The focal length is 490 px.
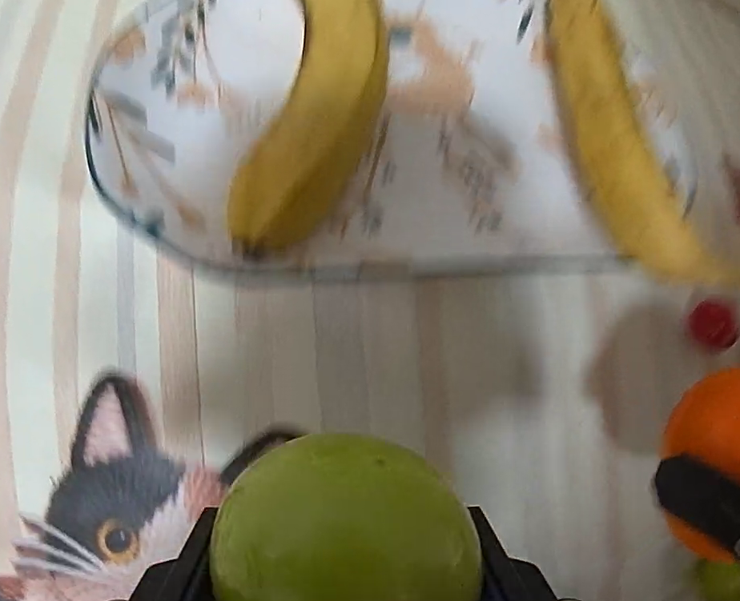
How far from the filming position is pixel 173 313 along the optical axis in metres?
0.178

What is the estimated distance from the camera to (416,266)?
19.9cm

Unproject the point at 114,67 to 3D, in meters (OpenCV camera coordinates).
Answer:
(-0.102, -0.102, 0.168)

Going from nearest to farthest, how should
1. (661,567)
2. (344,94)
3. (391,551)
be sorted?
1. (391,551)
2. (344,94)
3. (661,567)

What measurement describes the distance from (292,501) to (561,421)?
0.517ft

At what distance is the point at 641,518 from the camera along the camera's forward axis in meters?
0.199

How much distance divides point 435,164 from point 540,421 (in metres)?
0.118

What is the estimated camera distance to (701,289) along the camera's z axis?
0.235 m

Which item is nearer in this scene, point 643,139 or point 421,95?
point 643,139

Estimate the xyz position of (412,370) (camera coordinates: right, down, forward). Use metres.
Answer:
(0.017, 0.027, 0.191)

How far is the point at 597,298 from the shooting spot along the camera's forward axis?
0.216 m

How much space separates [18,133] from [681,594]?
16.49 inches

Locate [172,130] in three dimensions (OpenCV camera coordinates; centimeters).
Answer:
(-7.9, -7.3, 18.3)

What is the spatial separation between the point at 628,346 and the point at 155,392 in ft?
0.694

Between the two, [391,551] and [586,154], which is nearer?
[391,551]

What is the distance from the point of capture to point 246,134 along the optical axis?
0.191 meters

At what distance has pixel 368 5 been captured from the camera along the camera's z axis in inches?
6.77

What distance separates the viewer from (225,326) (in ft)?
0.592

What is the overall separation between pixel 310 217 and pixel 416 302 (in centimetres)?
5.7

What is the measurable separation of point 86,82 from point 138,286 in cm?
11.2

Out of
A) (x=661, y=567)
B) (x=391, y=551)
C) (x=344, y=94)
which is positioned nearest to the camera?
(x=391, y=551)

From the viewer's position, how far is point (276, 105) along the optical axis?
19.6 cm
